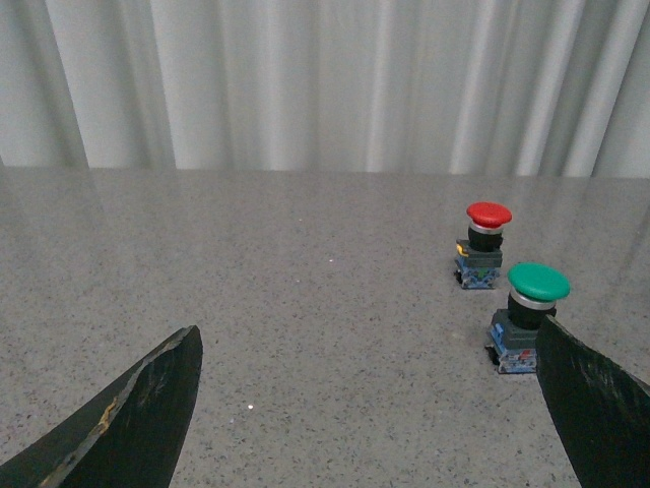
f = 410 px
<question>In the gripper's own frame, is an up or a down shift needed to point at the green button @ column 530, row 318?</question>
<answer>down</answer>
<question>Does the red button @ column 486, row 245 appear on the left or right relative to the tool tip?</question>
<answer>right</answer>
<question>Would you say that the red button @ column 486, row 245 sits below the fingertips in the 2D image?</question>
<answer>no</answer>
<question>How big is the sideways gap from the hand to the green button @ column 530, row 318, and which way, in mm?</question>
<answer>126 to the right</answer>
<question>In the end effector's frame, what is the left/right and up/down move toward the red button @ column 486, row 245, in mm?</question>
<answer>135 to the right; 110 down</answer>
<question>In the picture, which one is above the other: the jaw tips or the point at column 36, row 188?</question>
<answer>the point at column 36, row 188</answer>
